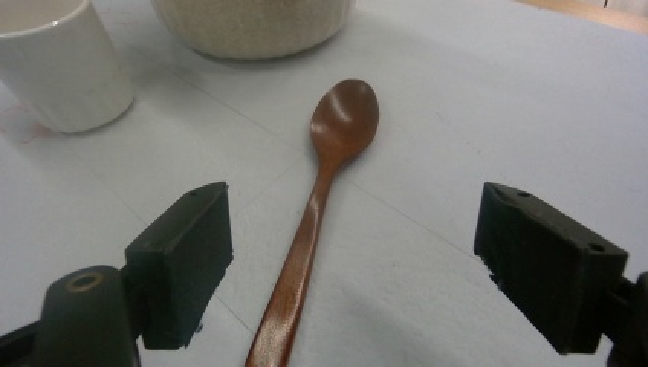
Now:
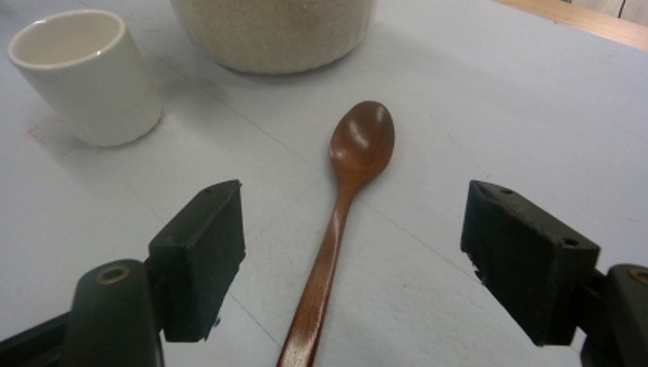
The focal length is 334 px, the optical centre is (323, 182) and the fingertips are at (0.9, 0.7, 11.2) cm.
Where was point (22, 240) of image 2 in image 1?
out of view
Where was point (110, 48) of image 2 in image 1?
[69, 19]
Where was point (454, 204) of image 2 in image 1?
[445, 180]
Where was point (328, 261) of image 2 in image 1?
[307, 243]
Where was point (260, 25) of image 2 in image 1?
[235, 1]
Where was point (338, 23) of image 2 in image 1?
[317, 1]
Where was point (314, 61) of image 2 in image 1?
[293, 44]
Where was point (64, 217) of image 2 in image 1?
[22, 207]
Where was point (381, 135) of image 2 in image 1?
[364, 111]
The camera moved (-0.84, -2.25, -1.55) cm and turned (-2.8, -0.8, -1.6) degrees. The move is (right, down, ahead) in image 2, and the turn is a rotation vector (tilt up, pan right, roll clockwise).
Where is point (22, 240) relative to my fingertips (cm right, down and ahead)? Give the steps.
In image 1: out of view, so can't triangulate
Depth ≈ 19.3 cm
Right of the camera ≈ -17.6 cm
Down from the camera ≈ 3.4 cm
From the fingertips = (right, down, depth) - fingertips = (-17.6, 3.4, 19.3) - (0.9, 0.7, 11.2) = (-18.5, 2.7, 8.1) cm
If I closed now, would that point be between the fingertips? no
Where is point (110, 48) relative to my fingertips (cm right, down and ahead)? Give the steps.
In image 1: (69, 19)
Lens distortion: small
With the camera's turn undone = (69, 19) rotated by (2.8, 0.8, 1.6) degrees = (75, -7)
Shift in y = -7 - 48 = -55 px
Pixels from centre = -7 - 182 = -189 px
Depth = (focal length · move down - pixels from centre · move ahead) / shift = (334 · (-2.25) - (-189) · (-1.55)) / (-55) = (-751.5 - 292.95) / (-55) = -1044.45 / (-55) = 19.0 cm
Right of the camera ≈ -12.3 cm
Down from the camera ≈ -7.7 cm
From the fingertips = (right, down, depth) - fingertips = (-12.3, -7.7, 19.0) - (0.9, 0.7, 11.2) = (-13.2, -8.4, 7.8) cm
If I closed now, would that point be between the fingertips? no
